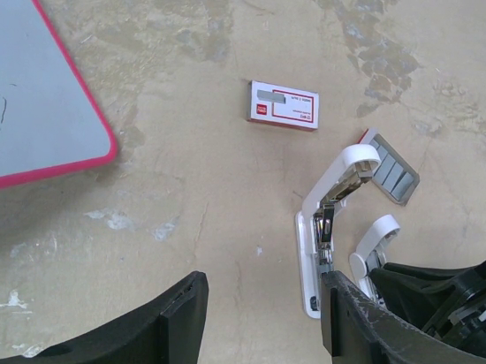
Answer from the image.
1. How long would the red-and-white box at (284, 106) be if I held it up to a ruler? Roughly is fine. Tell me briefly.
The overall length of the red-and-white box at (284, 106) works out to 7cm.
